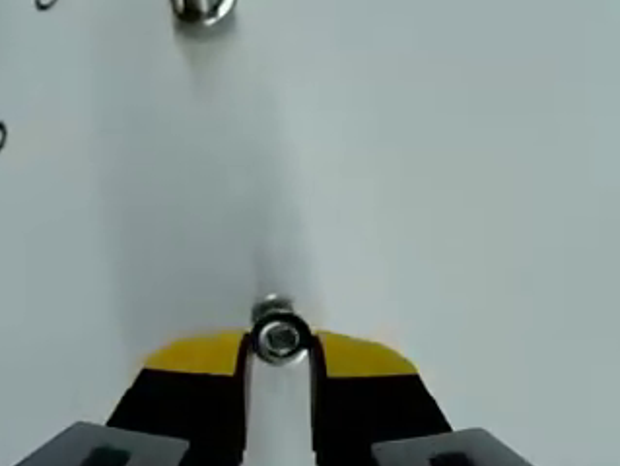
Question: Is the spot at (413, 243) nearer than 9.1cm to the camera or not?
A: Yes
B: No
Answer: B: No

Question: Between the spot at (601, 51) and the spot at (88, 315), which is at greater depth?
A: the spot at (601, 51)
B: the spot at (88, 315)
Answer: A: the spot at (601, 51)

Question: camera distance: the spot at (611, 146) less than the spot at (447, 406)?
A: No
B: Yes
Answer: A: No

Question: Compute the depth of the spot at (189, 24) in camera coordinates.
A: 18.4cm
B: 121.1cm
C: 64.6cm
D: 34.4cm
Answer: A: 18.4cm

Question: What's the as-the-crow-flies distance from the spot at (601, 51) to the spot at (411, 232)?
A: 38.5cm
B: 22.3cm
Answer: B: 22.3cm

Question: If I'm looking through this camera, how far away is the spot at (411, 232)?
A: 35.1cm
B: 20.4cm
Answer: B: 20.4cm

